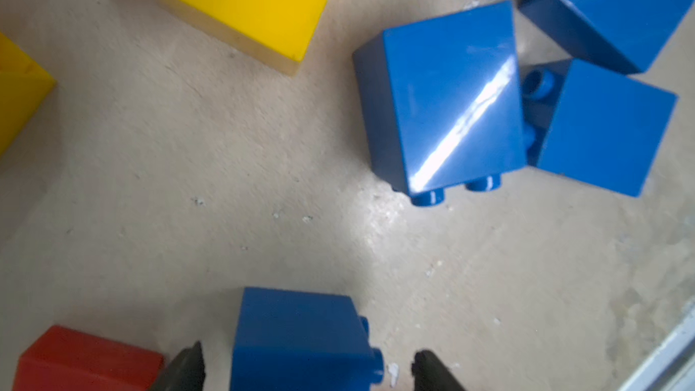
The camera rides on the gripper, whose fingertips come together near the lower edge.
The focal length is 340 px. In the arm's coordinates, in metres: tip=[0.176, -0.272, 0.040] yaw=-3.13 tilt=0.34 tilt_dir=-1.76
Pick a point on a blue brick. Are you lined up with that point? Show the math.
Blue brick: at (297, 372)
Spot straight below the gripper: (313, 371)
Gap right in the image ~ -0.004 m
Gap up in the image ~ 0.004 m
Image right, in the arm's axes = (cos(yaw), sin(yaw)) = (cos(-3.13), sin(-3.13)) = (-1.000, -0.012)
Image up, in the arm's axes = (-sin(yaw), cos(yaw)) = (0.012, -1.000)
Move = gap right * image right + gap up * image up = -0.004 * (-1.000, -0.012) + 0.004 * (0.012, -1.000) = (0.004, -0.004) m
New position = tip + move = (0.176, -0.272) + (0.004, -0.004) = (0.180, -0.276) m
Length of the move = sqrt(0.004**2 + (-0.004)**2) = 0.006 m
Lined up (within 0.02 m)? 0.006 < 0.02, so yes
